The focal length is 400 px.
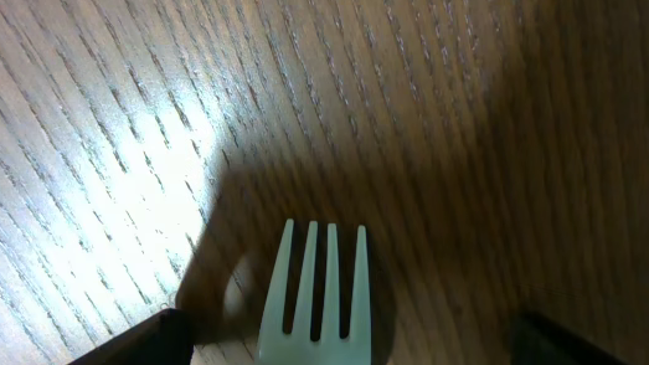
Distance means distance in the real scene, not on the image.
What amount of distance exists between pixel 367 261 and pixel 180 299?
1.78 inches

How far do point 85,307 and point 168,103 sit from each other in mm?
55

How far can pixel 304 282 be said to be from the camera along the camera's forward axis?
0.288 feet

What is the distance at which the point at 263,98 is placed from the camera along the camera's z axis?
7.9cm

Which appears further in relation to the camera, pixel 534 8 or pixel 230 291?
pixel 230 291

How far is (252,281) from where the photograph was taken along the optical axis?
3.66 inches

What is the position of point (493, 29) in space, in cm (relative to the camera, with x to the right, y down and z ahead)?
(3.1, -2.8, 7.3)

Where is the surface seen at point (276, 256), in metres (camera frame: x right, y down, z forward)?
(-0.011, 0.017, 0.091)

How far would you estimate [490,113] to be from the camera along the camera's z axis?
0.077 m

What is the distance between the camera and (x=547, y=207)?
0.082 metres

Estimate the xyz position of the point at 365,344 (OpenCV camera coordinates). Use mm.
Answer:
(9, 35, 87)

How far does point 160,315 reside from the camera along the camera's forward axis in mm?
91

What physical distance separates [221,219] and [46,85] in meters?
0.043

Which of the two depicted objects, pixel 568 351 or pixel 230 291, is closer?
pixel 568 351

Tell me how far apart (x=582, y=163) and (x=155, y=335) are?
0.313 ft

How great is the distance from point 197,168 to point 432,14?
0.055m

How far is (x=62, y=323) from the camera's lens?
3.96 inches

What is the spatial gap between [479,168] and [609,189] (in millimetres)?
28

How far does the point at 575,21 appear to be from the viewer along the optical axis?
71 mm

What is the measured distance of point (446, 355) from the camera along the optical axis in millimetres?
97
